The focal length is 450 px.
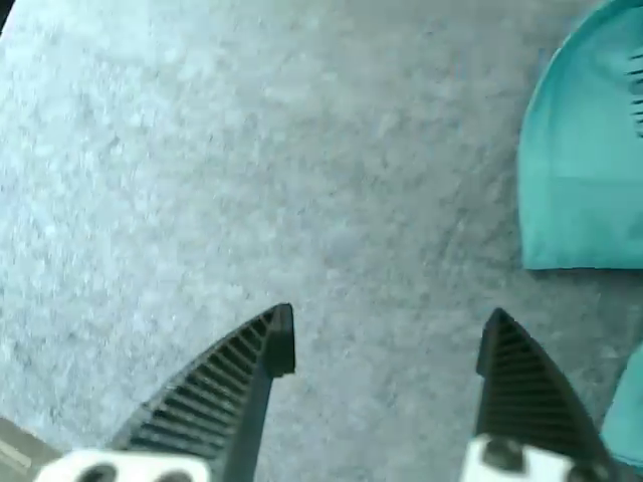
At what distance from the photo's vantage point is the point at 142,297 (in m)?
0.318

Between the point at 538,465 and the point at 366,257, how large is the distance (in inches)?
8.67

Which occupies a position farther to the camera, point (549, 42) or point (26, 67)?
point (26, 67)

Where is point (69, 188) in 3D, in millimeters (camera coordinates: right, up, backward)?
(-184, 39, -335)

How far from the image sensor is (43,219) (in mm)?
337

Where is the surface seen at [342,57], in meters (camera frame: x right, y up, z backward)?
(0.015, 0.123, -0.305)

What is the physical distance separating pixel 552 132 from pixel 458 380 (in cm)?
15.7

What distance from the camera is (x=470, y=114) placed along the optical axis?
0.285m

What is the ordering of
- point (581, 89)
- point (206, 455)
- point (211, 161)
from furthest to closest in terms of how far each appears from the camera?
point (211, 161)
point (581, 89)
point (206, 455)

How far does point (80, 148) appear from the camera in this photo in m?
0.336

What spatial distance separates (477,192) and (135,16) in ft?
0.905

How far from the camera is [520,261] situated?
0.273m

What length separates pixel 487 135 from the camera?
0.282 metres

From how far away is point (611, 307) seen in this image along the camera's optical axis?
26.2 centimetres

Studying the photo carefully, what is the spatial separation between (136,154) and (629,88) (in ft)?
1.045

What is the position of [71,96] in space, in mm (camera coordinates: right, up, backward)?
(-186, 109, -341)

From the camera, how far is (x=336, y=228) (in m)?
0.296

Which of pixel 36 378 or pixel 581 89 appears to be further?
pixel 36 378

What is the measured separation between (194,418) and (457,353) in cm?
21.8

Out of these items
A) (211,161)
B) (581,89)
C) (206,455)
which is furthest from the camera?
(211,161)

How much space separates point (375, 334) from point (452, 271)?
62mm

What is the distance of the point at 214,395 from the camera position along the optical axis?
0.312 feet
